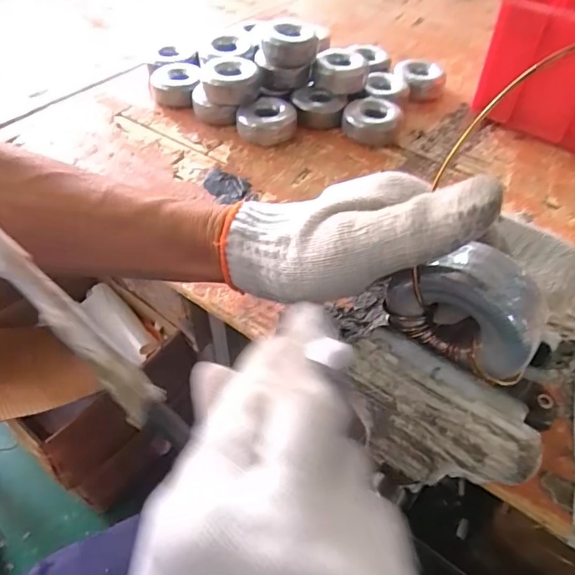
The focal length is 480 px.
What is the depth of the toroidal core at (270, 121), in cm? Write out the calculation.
Opposite edges: (236, 121), (297, 121)
Physical size ~ 7.7 cm
Size in pixels = 297 - 236 = 61 px
Distance = focal length * physical size / size in pixels = 480 * 7.7 / 61 = 60.6 cm
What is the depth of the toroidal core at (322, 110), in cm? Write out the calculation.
Opposite edges: (291, 102), (347, 102)
Physical size ~ 7.2 cm
Size in pixels = 347 - 291 = 56 px
Distance = focal length * physical size / size in pixels = 480 * 7.2 / 56 = 61.7 cm
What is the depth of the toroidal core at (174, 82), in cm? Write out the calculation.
Opposite edges: (149, 80), (199, 80)
Physical size ~ 7.0 cm
Size in pixels = 199 - 149 = 50 px
Distance = focal length * physical size / size in pixels = 480 * 7.0 / 50 = 67.2 cm
